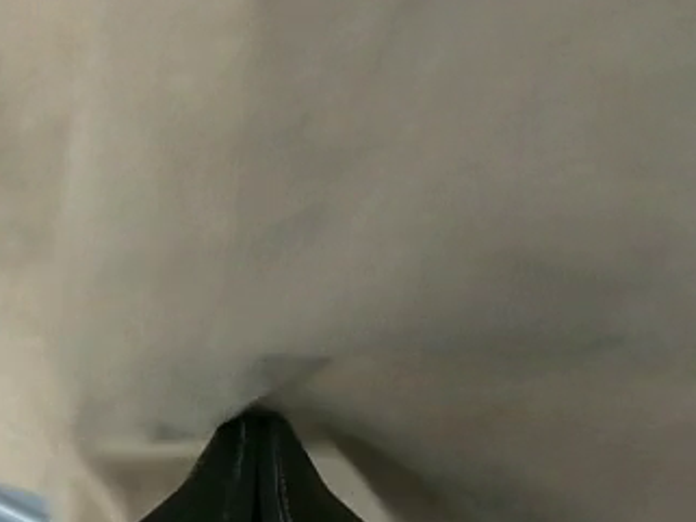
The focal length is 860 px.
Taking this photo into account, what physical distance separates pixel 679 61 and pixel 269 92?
0.160 feet

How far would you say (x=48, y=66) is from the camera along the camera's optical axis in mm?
123

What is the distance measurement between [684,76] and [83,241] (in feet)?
0.284

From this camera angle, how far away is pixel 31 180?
0.439ft

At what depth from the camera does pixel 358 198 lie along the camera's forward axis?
0.385 feet

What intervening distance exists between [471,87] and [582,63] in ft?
0.043

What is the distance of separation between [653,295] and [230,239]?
0.058m

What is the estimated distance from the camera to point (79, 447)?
15.3 centimetres

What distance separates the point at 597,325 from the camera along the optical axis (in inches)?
4.57

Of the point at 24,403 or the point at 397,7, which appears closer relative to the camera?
the point at 397,7

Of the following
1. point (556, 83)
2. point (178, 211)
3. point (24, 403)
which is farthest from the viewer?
point (24, 403)

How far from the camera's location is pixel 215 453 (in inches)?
4.66

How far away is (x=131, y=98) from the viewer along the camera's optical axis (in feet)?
0.389

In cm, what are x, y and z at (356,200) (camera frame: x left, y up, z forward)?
(-0.1, 0.8, 11.8)

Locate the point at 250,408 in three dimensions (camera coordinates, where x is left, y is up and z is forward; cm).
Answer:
(1.6, -2.5, 14.0)

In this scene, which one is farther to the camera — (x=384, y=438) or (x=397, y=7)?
(x=384, y=438)

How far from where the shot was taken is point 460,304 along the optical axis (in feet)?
0.389

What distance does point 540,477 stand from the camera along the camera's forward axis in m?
0.130

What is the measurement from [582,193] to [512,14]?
2.3 centimetres

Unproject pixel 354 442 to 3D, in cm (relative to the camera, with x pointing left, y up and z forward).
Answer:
(-0.1, -3.0, 13.7)

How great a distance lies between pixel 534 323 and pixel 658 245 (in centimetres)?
1.9

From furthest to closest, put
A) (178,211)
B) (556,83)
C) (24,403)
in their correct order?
1. (24,403)
2. (178,211)
3. (556,83)

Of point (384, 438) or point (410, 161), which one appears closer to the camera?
point (410, 161)
